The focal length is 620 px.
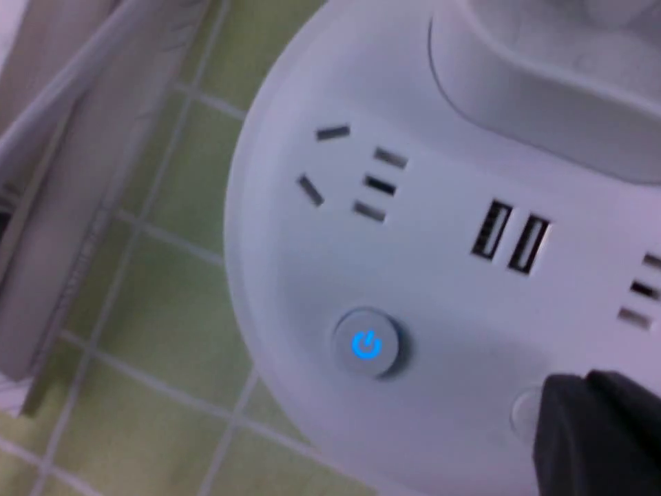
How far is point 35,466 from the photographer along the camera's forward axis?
191mm

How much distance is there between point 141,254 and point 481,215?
3.86 inches

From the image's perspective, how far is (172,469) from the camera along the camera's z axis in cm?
18.5

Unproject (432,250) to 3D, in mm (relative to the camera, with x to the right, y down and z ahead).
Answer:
(23, 1, 139)

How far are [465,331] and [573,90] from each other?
5.6cm

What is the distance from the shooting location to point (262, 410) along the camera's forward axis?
180 mm

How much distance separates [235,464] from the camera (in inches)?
7.17

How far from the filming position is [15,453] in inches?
7.53

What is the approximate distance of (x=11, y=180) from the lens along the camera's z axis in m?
0.158

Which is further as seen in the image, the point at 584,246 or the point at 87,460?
the point at 87,460

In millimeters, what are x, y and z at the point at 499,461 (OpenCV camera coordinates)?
(39, 49, 141)

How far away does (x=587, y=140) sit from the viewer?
0.430 ft

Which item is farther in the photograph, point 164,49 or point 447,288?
point 164,49

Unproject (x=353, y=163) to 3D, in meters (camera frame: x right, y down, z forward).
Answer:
(0.005, -0.019, 0.140)

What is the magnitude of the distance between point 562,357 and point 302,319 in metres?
0.059

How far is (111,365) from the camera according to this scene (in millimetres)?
185

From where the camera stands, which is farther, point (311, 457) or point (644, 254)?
point (311, 457)

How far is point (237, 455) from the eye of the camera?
0.182m

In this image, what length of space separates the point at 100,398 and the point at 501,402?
0.381 feet

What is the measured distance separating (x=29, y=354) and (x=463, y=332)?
124 mm
